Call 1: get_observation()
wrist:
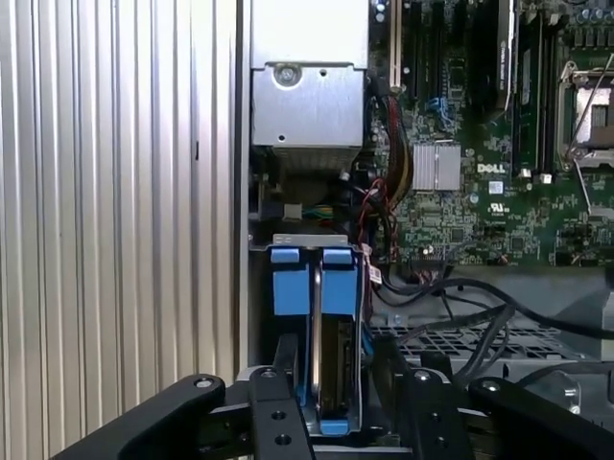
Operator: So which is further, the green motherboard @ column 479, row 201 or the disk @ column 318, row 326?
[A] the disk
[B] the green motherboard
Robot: [B]
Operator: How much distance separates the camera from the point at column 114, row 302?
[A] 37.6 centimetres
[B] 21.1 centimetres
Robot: [A]
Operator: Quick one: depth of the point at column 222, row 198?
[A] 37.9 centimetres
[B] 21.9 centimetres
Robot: [A]
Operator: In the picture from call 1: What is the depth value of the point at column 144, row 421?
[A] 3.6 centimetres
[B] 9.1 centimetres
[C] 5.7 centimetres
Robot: [B]
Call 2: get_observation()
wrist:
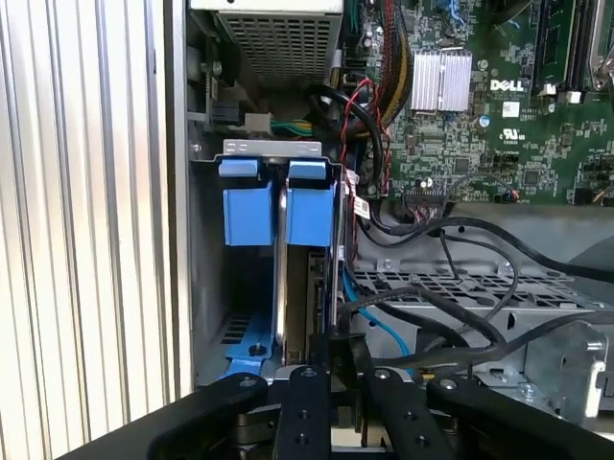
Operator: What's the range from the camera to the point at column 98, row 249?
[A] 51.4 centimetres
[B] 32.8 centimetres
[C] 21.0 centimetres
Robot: [B]
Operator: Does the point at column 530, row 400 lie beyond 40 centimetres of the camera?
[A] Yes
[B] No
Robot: [B]
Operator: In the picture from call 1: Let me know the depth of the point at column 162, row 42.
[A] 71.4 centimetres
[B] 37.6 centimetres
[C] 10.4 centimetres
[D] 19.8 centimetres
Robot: [B]
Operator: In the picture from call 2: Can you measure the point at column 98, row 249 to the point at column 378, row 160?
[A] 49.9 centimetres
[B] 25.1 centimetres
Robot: [B]
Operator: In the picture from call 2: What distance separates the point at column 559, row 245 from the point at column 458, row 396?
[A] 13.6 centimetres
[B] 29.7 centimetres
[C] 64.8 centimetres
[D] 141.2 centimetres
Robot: [B]
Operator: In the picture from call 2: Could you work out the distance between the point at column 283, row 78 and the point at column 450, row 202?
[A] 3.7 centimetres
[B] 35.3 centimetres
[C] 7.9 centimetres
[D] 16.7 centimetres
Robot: [D]
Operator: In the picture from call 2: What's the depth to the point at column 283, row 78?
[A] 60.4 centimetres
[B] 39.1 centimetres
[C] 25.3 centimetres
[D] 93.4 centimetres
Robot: [C]
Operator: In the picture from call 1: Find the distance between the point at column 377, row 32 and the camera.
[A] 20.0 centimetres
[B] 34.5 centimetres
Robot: [B]
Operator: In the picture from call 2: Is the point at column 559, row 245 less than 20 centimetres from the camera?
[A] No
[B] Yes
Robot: [A]
